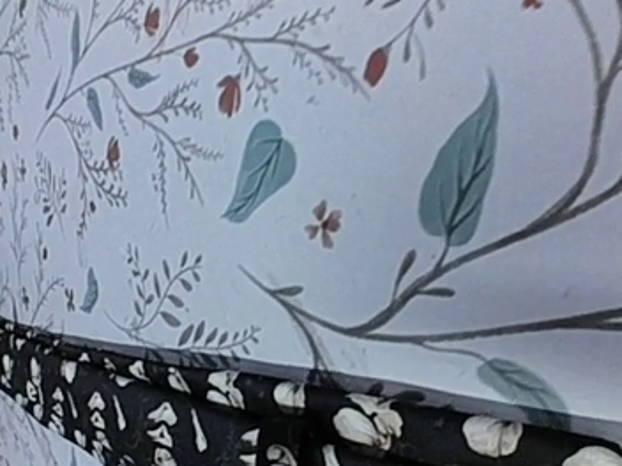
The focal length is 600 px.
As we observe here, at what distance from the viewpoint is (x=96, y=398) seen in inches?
8.99

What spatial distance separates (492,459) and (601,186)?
0.054m

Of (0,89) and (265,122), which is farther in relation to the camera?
(0,89)

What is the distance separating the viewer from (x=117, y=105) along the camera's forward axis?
21.4 cm

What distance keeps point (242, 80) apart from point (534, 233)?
0.295 feet

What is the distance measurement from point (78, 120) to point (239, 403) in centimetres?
14.9

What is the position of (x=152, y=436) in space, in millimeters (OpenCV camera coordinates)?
(-56, 69, 195)

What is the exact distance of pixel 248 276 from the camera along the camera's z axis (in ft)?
0.529

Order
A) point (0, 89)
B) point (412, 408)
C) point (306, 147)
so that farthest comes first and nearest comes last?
point (0, 89)
point (306, 147)
point (412, 408)

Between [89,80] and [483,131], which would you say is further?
[89,80]

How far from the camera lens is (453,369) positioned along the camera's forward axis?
0.376 ft

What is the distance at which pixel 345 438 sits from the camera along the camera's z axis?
5.18 inches

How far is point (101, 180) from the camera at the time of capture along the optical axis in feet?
0.748

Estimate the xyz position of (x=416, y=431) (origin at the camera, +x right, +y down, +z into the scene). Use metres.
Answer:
(0.021, 0.040, 0.116)

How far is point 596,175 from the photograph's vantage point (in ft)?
0.296

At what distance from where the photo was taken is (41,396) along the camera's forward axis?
283 mm

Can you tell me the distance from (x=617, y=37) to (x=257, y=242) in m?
0.101

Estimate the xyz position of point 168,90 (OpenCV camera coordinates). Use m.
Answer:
(-0.045, -0.045, 0.185)

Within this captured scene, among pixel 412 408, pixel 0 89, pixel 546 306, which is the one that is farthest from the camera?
pixel 0 89

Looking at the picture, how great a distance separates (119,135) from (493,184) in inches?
6.02

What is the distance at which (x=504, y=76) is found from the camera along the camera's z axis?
10.1cm

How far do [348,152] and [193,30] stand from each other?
0.246 feet

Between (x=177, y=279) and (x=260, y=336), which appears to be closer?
(x=260, y=336)
